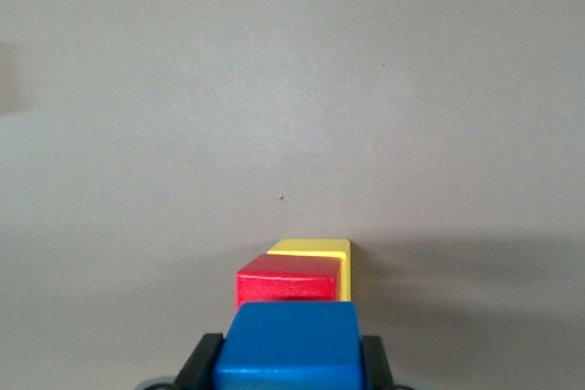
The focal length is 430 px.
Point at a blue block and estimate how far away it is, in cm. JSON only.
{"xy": [289, 370], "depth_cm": 13.0}
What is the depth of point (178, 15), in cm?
29.8
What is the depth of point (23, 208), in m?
0.32
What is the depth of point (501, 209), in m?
0.29
